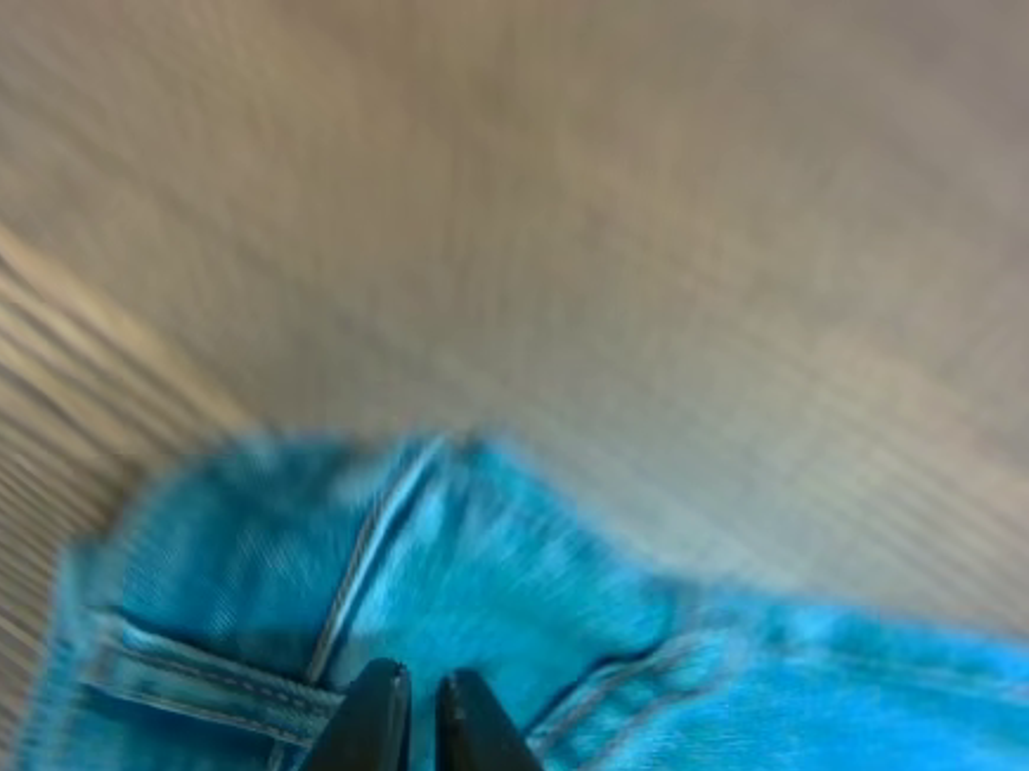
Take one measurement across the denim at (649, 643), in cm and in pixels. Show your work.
Actual size ≈ 25.6 cm
Endpoints: (46, 642), (1009, 645)
Size in the image = √((1009 - 46)² + (645 - 642)²) = 963 px
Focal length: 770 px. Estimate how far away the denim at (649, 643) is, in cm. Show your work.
Distance from the camera = focal length · actual size / size in the image = 770 · 25.6 / 963 = 20.5 cm
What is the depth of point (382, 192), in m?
0.216
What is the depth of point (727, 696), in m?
0.199
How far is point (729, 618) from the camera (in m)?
0.204
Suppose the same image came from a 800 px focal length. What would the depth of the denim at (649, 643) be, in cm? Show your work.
Distance from the camera = focal length · actual size / size in the image = 800 · 25.6 / 963 = 21.3 cm
